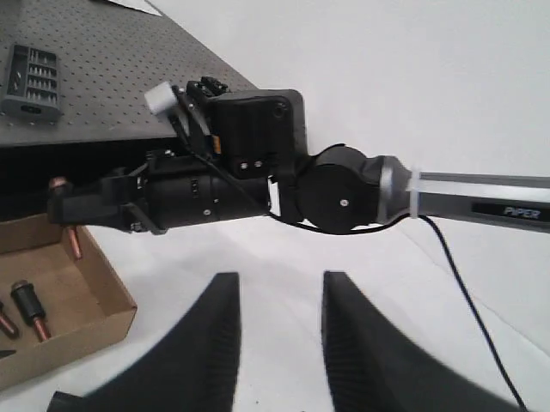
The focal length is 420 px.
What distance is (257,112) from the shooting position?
316 millimetres

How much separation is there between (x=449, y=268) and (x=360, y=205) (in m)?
0.554

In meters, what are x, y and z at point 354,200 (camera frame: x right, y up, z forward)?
(0.062, -0.010, 0.331)

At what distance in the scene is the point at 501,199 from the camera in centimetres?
30.0

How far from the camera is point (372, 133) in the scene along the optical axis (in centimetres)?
85.4

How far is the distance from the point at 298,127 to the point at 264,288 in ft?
1.006

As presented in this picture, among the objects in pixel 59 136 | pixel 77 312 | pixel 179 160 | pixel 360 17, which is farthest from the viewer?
pixel 360 17

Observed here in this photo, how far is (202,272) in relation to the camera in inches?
21.56

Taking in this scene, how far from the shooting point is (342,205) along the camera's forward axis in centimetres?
33.6

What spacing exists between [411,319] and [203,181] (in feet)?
1.491

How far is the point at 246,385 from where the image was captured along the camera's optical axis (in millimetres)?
446

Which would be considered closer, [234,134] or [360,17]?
[234,134]

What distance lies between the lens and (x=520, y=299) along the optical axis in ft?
2.369

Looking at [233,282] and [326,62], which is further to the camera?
[326,62]

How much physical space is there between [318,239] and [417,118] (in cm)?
29.5

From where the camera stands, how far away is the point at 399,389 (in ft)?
0.213

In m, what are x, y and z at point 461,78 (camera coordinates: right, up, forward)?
(0.314, 0.185, 0.724)

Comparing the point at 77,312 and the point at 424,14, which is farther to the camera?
the point at 424,14

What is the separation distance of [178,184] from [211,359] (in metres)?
0.271

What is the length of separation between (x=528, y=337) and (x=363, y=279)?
0.316 metres

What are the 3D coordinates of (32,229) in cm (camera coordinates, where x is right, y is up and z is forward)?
(-25.6, -4.4, 45.1)

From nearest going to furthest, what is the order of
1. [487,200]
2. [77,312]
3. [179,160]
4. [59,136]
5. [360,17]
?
[487,200], [179,160], [77,312], [59,136], [360,17]

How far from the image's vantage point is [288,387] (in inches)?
18.26
